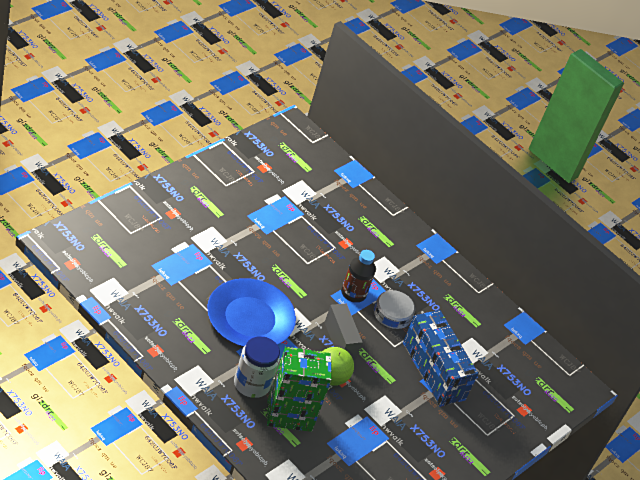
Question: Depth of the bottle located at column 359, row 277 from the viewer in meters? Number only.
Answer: 3.20

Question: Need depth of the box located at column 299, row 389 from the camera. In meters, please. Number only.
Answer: 2.89

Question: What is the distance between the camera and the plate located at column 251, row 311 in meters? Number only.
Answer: 3.17

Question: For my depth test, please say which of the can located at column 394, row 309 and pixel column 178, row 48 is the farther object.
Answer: pixel column 178, row 48

